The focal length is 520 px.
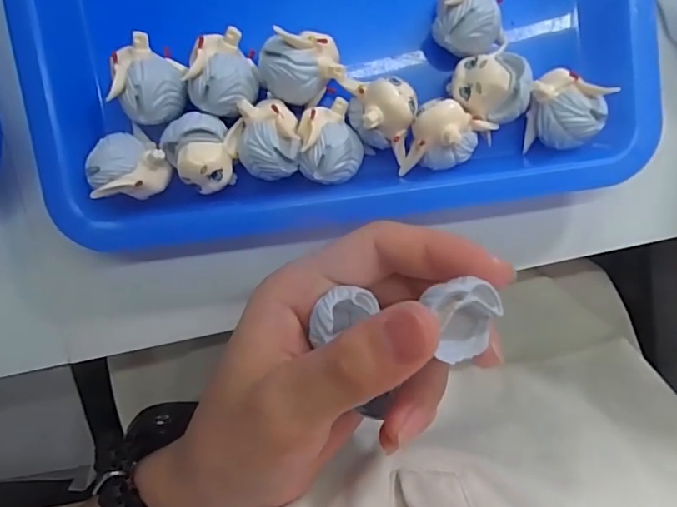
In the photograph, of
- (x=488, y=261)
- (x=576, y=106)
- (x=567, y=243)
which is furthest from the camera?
(x=567, y=243)

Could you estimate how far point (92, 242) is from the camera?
0.19m

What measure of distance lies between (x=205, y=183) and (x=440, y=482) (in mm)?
138

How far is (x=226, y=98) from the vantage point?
7.21 inches

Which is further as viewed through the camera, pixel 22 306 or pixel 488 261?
pixel 22 306

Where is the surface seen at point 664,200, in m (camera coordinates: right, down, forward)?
(0.133, -0.022, 0.207)

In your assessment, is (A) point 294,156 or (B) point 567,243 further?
(B) point 567,243

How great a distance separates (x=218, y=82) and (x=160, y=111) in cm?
2.5

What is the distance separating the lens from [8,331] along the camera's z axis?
0.22m

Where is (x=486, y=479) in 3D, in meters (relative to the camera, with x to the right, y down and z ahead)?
(0.054, 0.083, 0.188)

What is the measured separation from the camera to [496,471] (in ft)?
0.63

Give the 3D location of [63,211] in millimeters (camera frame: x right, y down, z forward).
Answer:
(-97, -15, 186)

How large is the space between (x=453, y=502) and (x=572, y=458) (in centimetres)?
5.2

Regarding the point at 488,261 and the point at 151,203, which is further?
the point at 151,203

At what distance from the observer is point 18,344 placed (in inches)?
8.75

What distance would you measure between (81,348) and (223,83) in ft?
0.41

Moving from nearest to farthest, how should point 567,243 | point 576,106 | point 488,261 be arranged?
point 488,261 → point 576,106 → point 567,243

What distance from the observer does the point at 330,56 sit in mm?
185

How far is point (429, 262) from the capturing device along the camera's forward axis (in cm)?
15.1

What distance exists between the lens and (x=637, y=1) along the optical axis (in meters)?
0.17

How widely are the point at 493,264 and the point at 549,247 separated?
8.3 centimetres

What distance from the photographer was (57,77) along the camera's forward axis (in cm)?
18.5

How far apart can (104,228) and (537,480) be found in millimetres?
182
